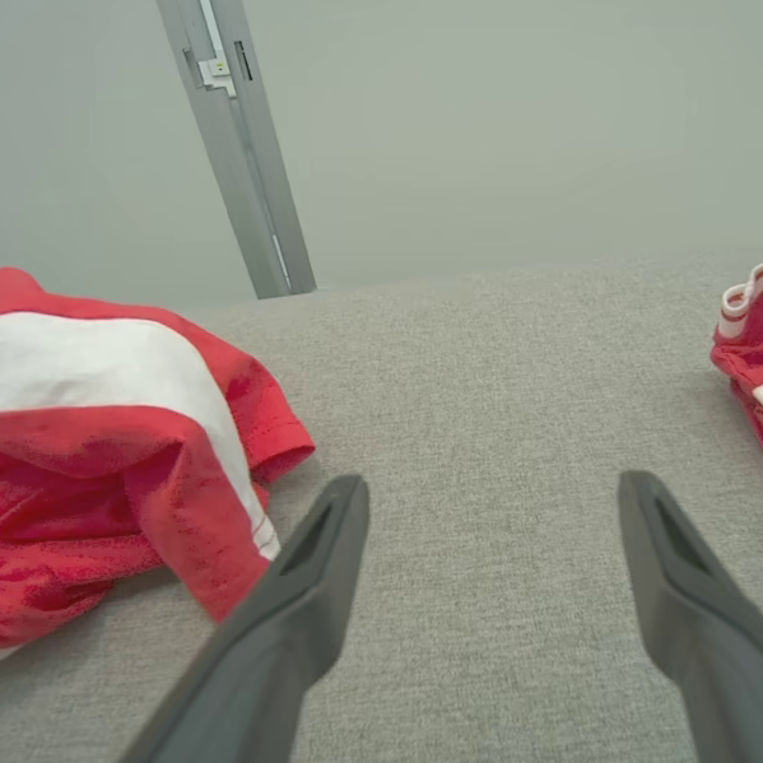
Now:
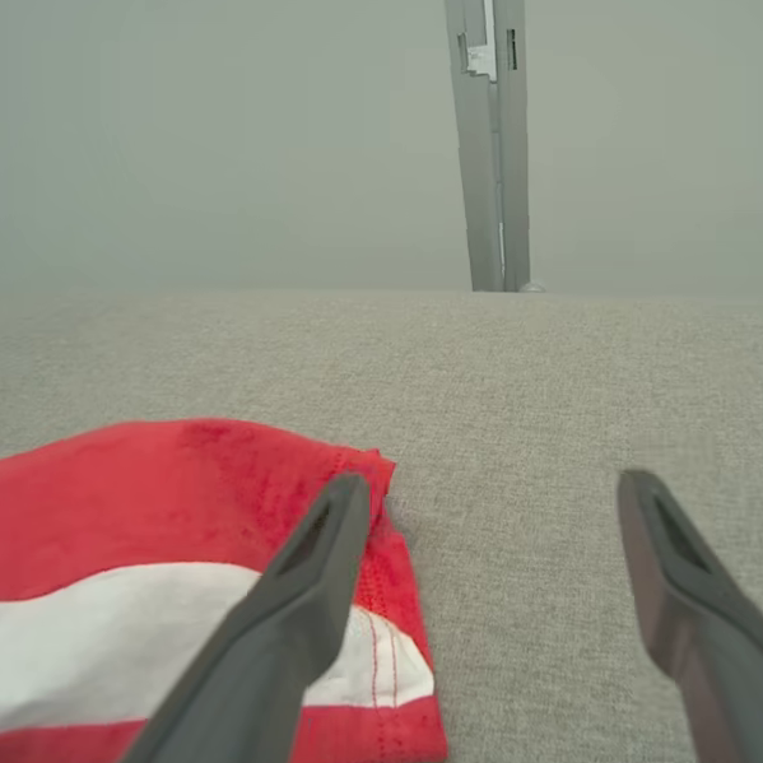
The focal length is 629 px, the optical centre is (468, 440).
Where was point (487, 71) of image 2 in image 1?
[223, 85]
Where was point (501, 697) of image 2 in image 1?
hidden
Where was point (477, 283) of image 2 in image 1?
[261, 294]
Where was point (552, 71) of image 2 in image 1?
[289, 80]
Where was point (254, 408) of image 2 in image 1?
out of view
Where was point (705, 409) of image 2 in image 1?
[423, 376]
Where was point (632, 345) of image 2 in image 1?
[367, 330]
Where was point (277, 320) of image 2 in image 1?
hidden
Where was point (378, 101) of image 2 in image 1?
[117, 125]
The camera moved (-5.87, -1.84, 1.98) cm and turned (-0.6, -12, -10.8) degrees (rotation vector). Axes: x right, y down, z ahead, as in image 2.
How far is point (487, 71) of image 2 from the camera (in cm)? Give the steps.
Same point in image 1: (223, 85)
Lens distortion: small
Without the rotation = (223, 85) rotated by (0.6, 12, 10.8) degrees = (430, 67)
Shift in x = 430 - 487 = -57 px
Pixels from centre = 430 - 468 = -38 px
Depth = (focal length · move right - pixels from centre · move ahead) / shift = (629 · (-5.87) - (-38) · 1.98) / (-57) = (-3692.23 - (-75.24)) / (-57) = -3616.99 / (-57) = 63.5 cm
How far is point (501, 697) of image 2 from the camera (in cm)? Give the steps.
Same point in image 1: hidden, so can't triangulate
Depth by eye ≈ 18.2 cm
